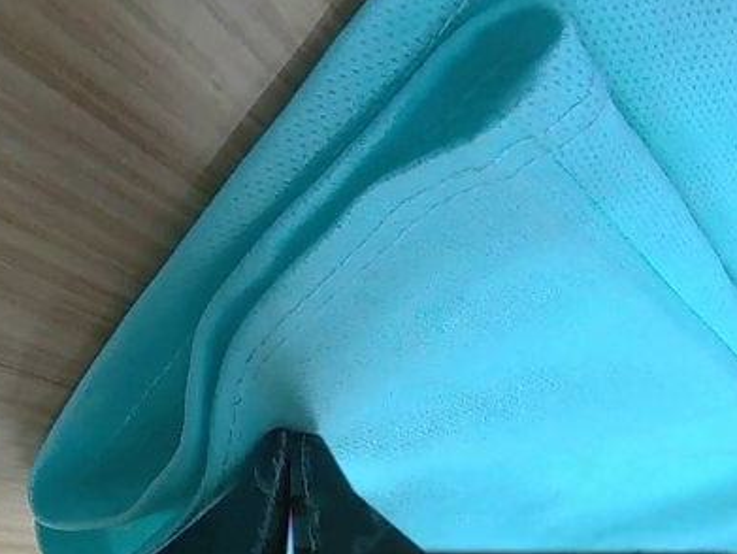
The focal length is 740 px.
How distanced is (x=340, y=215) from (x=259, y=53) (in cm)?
2.6

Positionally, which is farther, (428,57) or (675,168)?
(675,168)

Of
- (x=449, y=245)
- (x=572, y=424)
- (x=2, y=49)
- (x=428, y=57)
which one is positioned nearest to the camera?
(x=2, y=49)

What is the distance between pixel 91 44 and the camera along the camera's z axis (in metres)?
0.077

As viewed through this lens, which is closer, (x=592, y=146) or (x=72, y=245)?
(x=72, y=245)

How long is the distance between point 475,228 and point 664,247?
0.047 meters

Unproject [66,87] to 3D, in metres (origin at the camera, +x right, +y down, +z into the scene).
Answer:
(-0.032, -0.020, 0.079)

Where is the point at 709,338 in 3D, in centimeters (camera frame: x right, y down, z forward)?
(8.2, 1.5, 18.4)

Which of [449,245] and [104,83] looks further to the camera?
[449,245]

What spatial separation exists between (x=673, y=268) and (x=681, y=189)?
0.022m

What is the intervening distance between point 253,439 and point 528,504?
11.6 cm

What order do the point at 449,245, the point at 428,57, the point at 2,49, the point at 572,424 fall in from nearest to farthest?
the point at 2,49 → the point at 428,57 → the point at 449,245 → the point at 572,424

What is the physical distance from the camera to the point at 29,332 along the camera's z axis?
9.9cm

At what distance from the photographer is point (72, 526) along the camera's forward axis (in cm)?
11.9

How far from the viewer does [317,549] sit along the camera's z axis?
8.2 cm

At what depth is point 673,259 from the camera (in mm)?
149

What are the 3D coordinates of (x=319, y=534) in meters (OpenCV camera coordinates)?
(-0.006, 0.031, 0.087)

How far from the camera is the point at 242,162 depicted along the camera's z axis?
9.5cm

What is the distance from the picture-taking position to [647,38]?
0.358 ft

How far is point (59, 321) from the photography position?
10.0cm

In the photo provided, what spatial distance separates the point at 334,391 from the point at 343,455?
2.3 centimetres

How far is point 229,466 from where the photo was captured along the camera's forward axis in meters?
0.126

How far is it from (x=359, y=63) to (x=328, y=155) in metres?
0.013
